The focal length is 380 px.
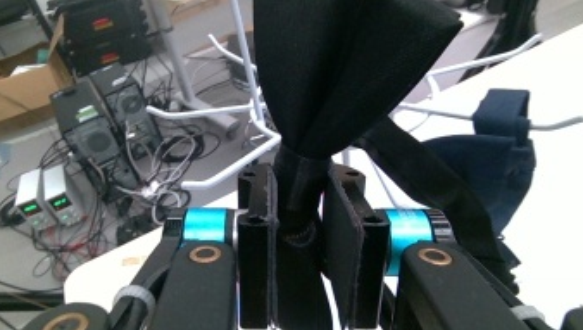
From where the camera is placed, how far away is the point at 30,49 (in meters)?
2.101

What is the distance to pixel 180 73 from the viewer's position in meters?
1.745

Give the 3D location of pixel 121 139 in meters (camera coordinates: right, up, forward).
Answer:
(-0.680, 0.103, 1.451)

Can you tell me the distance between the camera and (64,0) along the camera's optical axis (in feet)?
7.096

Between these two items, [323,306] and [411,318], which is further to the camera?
[323,306]

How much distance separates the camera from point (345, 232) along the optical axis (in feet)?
0.276

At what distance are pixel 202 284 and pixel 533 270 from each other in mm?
367

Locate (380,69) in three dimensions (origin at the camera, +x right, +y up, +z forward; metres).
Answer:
(0.018, 0.020, 0.080)

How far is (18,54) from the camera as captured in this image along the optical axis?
2095 millimetres

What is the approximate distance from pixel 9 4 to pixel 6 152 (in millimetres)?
894

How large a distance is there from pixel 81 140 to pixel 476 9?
2229 millimetres

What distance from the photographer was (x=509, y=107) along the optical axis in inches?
6.59

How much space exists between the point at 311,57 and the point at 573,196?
42.7 centimetres

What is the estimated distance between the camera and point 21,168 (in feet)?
5.899

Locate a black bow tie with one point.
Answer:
(326, 82)

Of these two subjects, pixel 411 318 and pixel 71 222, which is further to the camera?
pixel 71 222

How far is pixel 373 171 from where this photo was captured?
46.1cm
